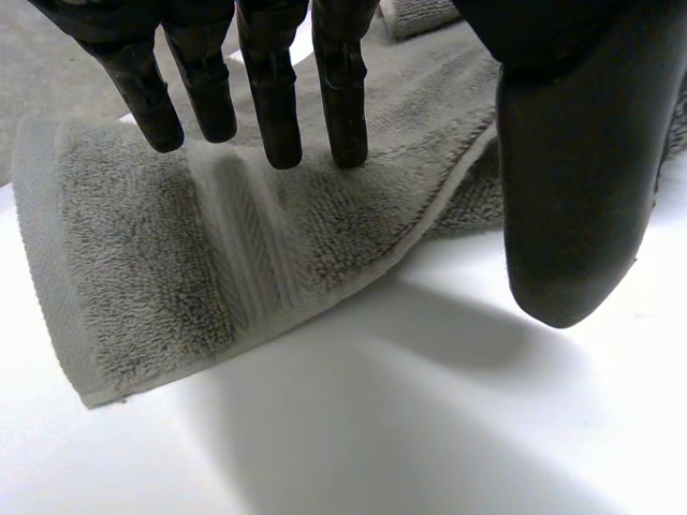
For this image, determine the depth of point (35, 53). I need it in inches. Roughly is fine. Close to 21 inches.
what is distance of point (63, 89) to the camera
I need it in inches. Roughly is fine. 22 inches, roughly.
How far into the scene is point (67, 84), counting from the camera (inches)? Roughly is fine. Around 22 inches.
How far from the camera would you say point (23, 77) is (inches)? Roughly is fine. It's roughly 21 inches from the lens.
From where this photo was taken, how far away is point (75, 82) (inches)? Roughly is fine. It's roughly 22 inches from the lens.
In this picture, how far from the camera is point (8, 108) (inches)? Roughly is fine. Estimated at 21 inches.
